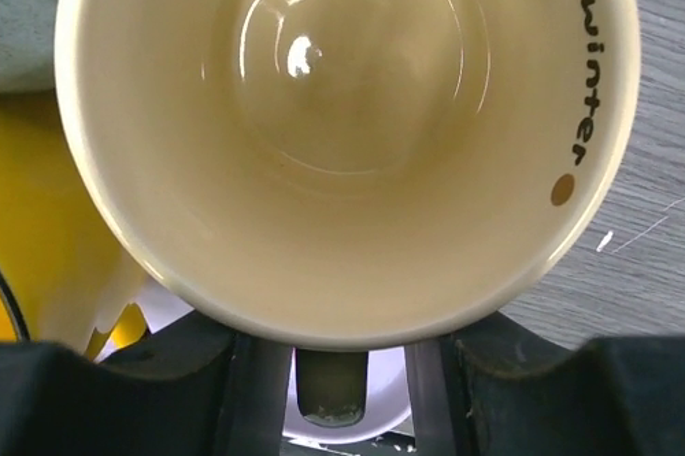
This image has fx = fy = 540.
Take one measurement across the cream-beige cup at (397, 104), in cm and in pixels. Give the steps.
True span ≈ 8.1 cm
Endpoints: (60, 104), (634, 104)
Span in pixels = 634 - 60 = 574 px
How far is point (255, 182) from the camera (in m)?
0.119
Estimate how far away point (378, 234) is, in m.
0.110
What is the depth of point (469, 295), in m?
0.086
